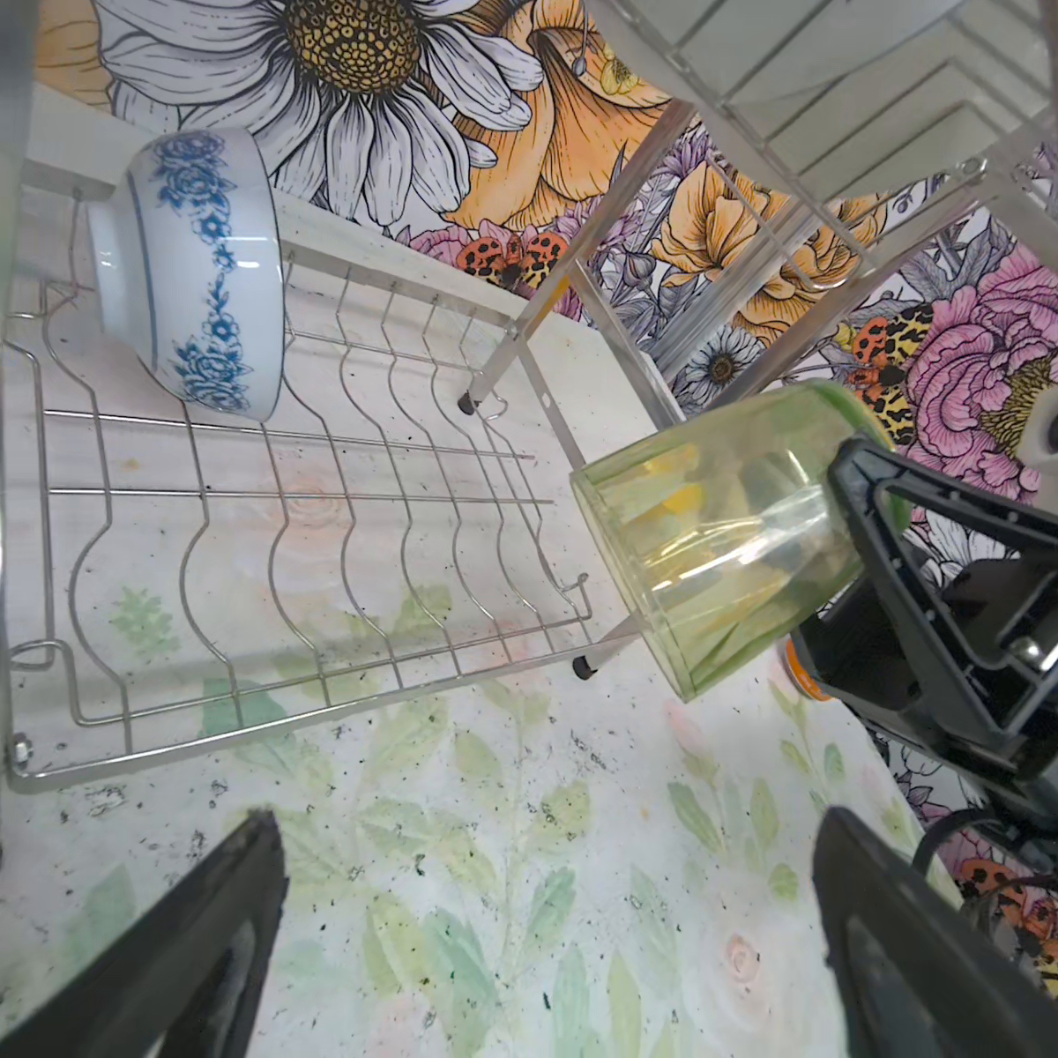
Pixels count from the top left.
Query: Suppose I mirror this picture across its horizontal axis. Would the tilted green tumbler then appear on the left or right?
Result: right
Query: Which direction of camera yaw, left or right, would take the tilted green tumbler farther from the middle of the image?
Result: left
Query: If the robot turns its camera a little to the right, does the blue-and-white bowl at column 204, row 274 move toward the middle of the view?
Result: no
